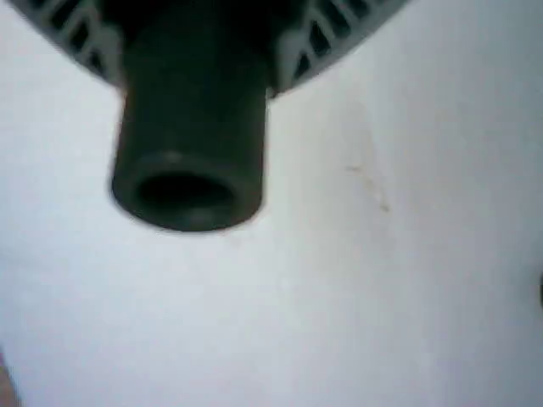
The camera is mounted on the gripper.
Q1. How far does the point at [2, 345] lie from the point of view of this shot?
(A) 0.119 m
(B) 0.537 m
(C) 0.252 m
(D) 0.056 m
A1. (C) 0.252 m

Q2. What's the camera depth reading for the point at [34, 281]?
(A) 0.139 m
(B) 0.259 m
A2. (B) 0.259 m

Q3. Could you work out the distance between the point at [2, 345] and the point at [34, 281]?
(A) 0.046 m
(B) 0.015 m
(C) 0.026 m
(D) 0.082 m
A3. (A) 0.046 m

